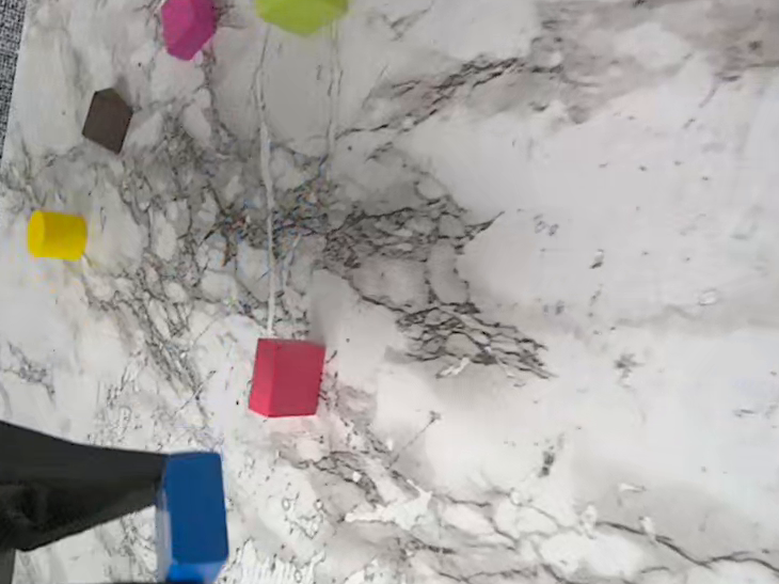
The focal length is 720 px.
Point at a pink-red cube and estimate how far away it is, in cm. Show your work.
Position in the image: (286, 378)
Edge pixels: (282, 417), (292, 340)
Span in pixels = sqrt((292 - 282)^2 + (417 - 340)^2) = 78 px
Physical span ≈ 3.2 cm
Distance = focal length * physical span / span in pixels = 720 * 3.2 / 78 = 29.5 cm
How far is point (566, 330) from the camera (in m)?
0.24
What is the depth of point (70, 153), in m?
0.53
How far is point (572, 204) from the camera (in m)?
0.24
